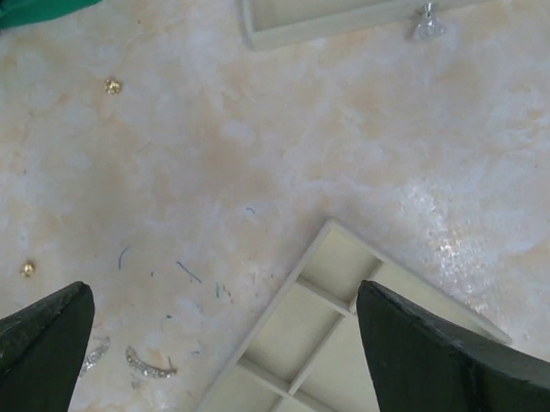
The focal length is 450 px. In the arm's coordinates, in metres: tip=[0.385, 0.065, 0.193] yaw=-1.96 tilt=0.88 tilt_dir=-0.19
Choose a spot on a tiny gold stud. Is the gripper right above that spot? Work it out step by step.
Tiny gold stud: pixel (113, 85)
Where the gripper would land: (284, 255)
Error right in the image ≈ -0.130 m
Error up in the image ≈ 0.128 m
Image right, in the arm's axes = (cos(yaw), sin(yaw)) = (cos(-1.96), sin(-1.96)) = (-0.379, -0.925)
Image up, in the arm's axes = (-sin(yaw), cos(yaw)) = (0.925, -0.379)
Move = error right * image right + error up * image up = -0.130 * (-0.379, -0.925) + 0.128 * (0.925, -0.379) = (0.168, 0.072) m
Goal = tip + move = (0.385, 0.065) + (0.168, 0.072) = (0.553, 0.137) m
Distance to move = sqrt(0.168^2 + 0.072^2) = 0.183 m
Lined up (within 0.02 m)? 0.183 >= 0.02, so no
